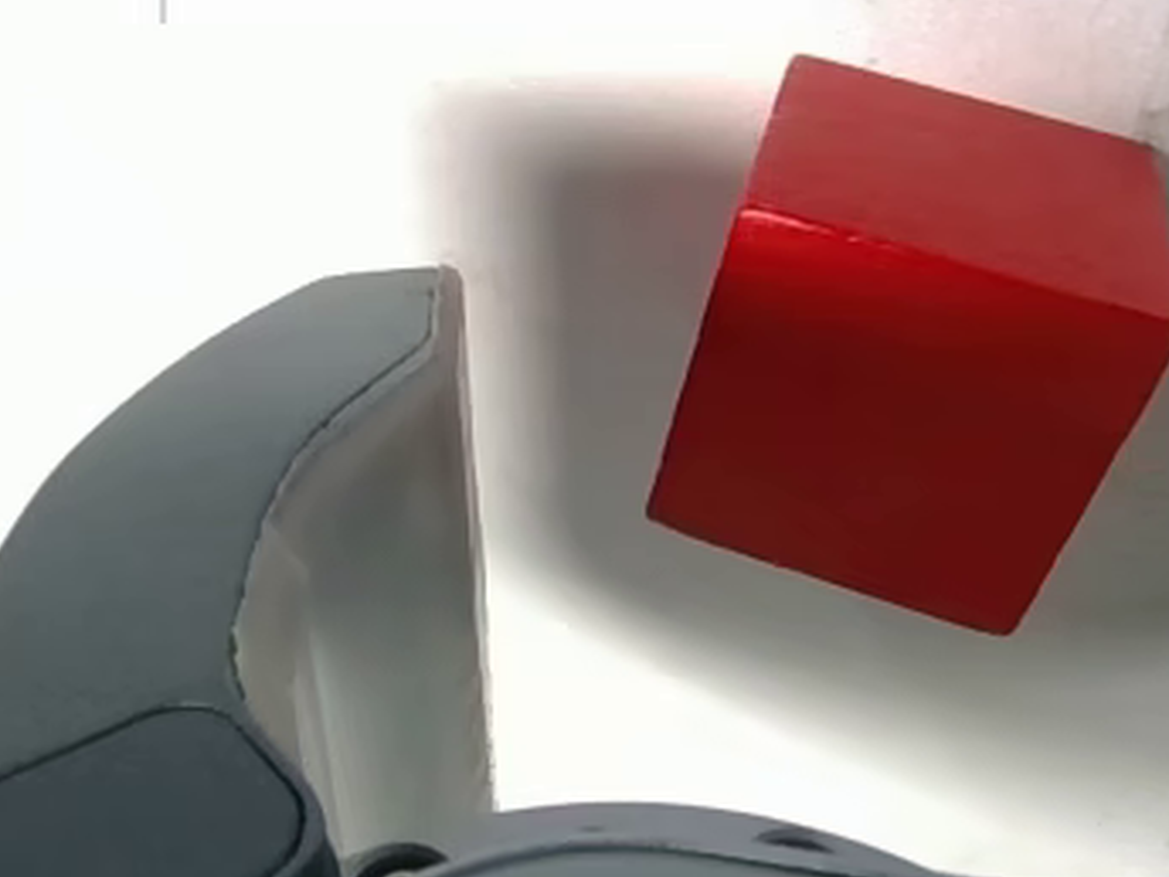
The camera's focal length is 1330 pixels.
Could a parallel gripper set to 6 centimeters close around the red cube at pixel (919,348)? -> Yes.
